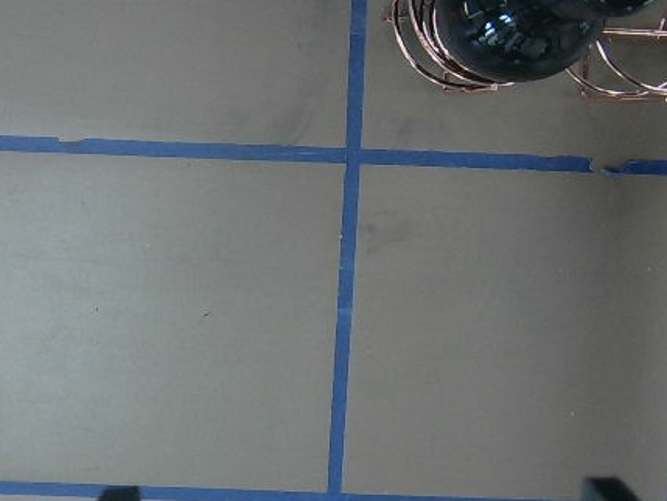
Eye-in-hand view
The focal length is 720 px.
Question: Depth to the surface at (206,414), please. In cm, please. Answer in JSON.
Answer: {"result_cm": 49.5}

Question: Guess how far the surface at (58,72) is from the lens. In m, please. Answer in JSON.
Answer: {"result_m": 0.448}

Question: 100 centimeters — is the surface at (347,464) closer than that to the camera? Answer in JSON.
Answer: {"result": true}

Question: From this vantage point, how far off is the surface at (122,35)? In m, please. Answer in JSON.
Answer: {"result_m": 0.445}

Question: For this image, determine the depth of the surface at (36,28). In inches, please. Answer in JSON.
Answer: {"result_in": 17.4}

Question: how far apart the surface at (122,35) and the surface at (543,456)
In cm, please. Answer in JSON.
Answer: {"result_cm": 39.9}

